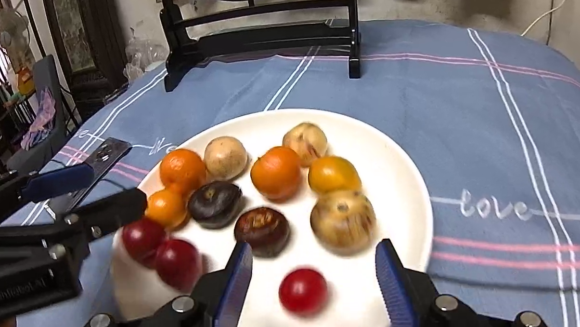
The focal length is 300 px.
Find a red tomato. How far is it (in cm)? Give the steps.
Pixel: (304, 289)
Edge pixels: (278, 292), (328, 292)
Size in the image = 328 - 278 = 50 px
Actual size ≈ 2.9 cm
Distance = focal length × actual size / size in the image = 300 × 2.9 / 50 = 17.4 cm
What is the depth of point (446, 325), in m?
0.067
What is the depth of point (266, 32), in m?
0.471
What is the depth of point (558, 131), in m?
0.261
